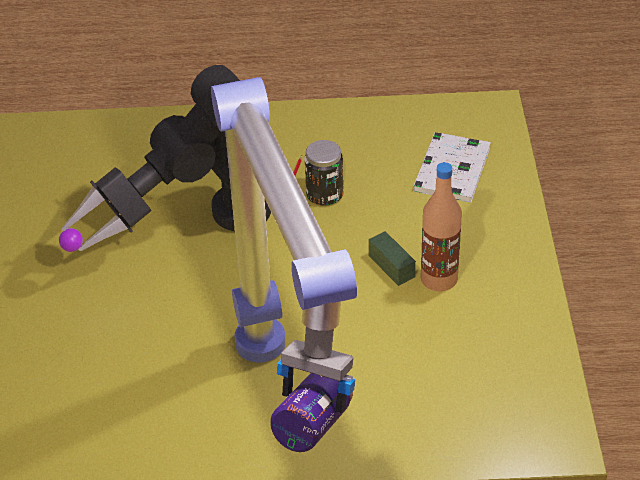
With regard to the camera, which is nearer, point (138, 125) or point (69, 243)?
point (69, 243)

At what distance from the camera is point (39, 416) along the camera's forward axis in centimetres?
252.2

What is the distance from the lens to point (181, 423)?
2.50 m

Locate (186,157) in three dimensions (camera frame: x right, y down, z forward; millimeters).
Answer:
(-266, -164, 2677)

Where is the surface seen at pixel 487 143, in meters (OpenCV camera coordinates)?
(0.376, -0.217, 3.016)

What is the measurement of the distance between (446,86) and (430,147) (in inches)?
58.03

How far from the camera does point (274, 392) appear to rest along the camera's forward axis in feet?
8.35

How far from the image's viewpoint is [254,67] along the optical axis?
4.55m

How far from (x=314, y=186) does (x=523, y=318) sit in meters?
0.54

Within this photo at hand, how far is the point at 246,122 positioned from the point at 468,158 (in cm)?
95.7

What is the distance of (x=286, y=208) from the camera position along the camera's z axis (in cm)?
203.5

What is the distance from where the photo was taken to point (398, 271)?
2.70 m

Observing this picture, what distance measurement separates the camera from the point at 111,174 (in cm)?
267.6

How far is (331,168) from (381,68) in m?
1.75

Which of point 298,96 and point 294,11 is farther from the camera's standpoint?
point 294,11

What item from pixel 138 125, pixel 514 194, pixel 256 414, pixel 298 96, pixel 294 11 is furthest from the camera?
pixel 294 11

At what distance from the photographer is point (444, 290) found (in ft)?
8.92
